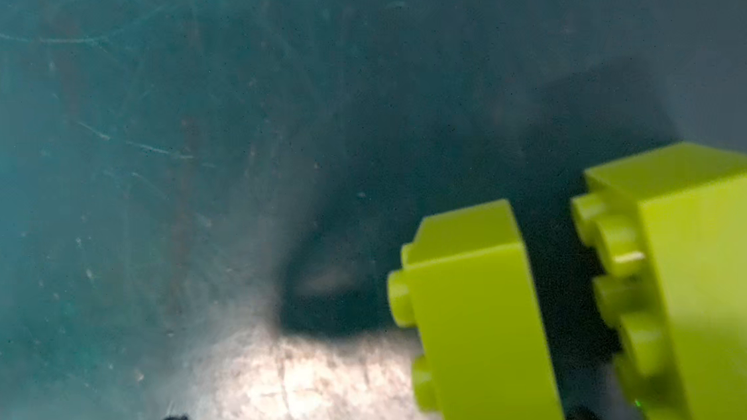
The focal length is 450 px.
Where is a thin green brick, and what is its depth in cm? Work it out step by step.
Position in the image: (484, 381)
Edges: (416, 397), (552, 366)
Size in the image = sqrt((552 - 416)**2 + (397 - 366)**2) = 139 px
Actual size ~ 2.3 cm
Depth = focal length * actual size / size in the image = 450 * 2.3 / 139 = 7.4 cm
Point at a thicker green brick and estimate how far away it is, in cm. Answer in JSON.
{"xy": [740, 327], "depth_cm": 6.4}
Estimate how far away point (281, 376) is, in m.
0.12
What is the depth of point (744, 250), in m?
0.06
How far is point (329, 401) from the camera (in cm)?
11.6
